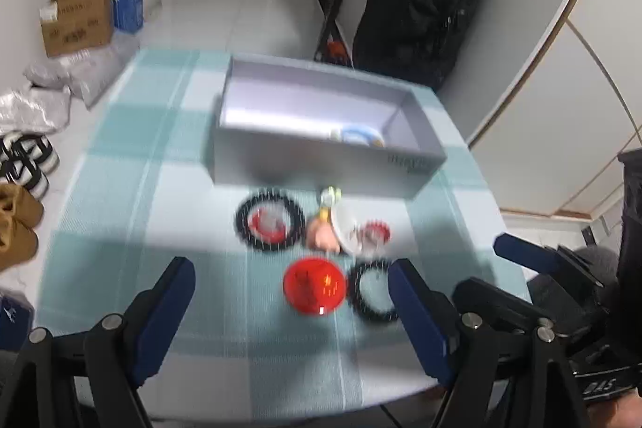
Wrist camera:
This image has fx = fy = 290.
In the depth comparison of the red disc and the black backpack, the closer one is the red disc.
Looking through the camera, the grey open box is about 19.9 cm away.
As the crow flies, the black backpack seen at x=421, y=2 to the red disc seen at x=314, y=286 is 52.6 cm.
To fit around the red disc, the fingers should spread 4.4 cm.
